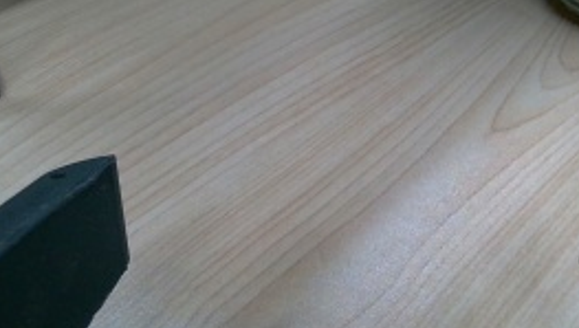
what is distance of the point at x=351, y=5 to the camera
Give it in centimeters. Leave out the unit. 25.1
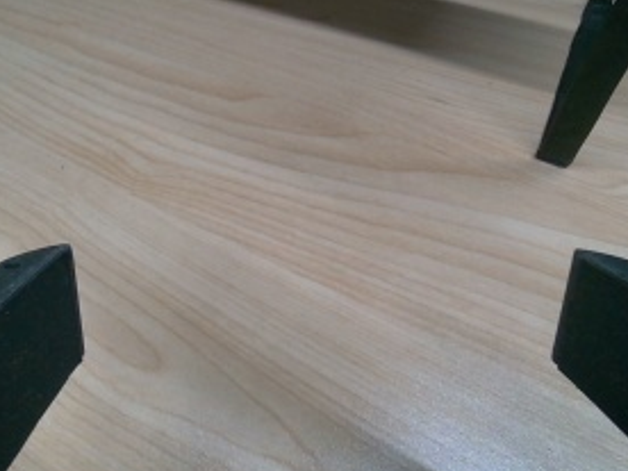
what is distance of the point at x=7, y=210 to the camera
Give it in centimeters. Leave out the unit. 12.3
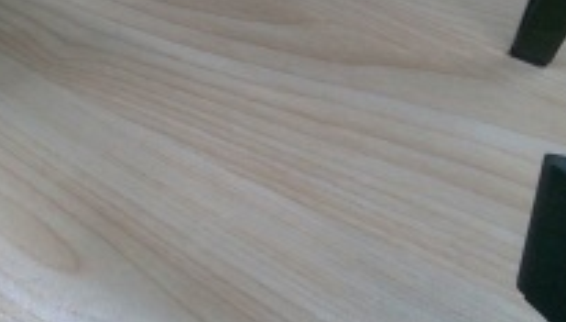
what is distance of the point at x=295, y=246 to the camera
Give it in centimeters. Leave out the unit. 11.7
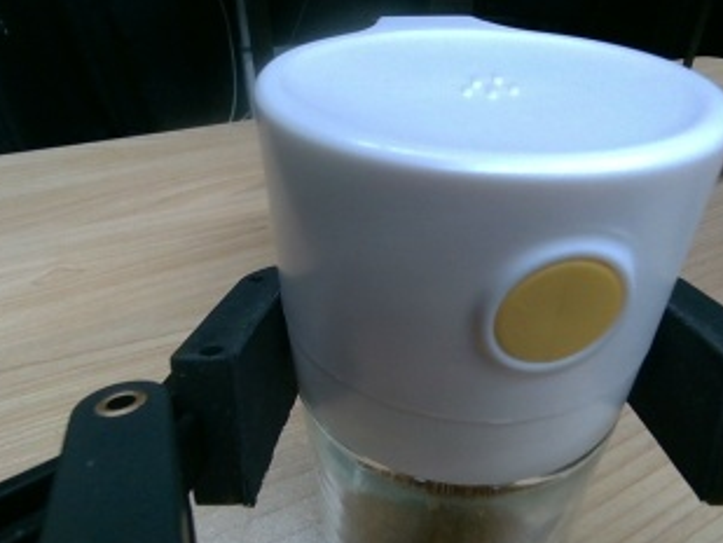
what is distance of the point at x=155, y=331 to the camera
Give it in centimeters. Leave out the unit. 17.7
